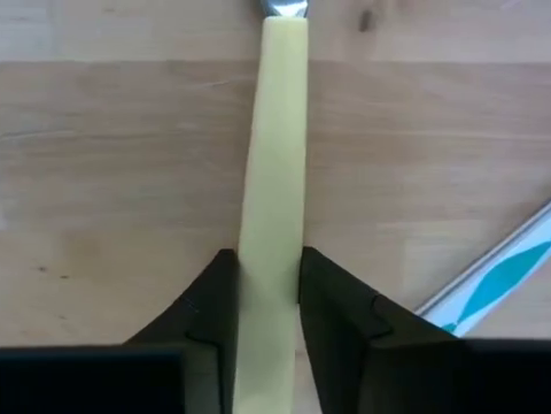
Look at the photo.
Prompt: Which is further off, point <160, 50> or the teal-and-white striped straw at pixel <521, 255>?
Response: the teal-and-white striped straw at pixel <521, 255>

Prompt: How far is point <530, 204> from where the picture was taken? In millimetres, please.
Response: about 106mm

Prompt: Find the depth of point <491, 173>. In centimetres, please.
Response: about 10.0cm

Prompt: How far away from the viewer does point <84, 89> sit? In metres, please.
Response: about 0.073m

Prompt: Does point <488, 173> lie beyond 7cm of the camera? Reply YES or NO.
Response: YES

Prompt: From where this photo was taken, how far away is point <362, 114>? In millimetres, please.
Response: about 87mm

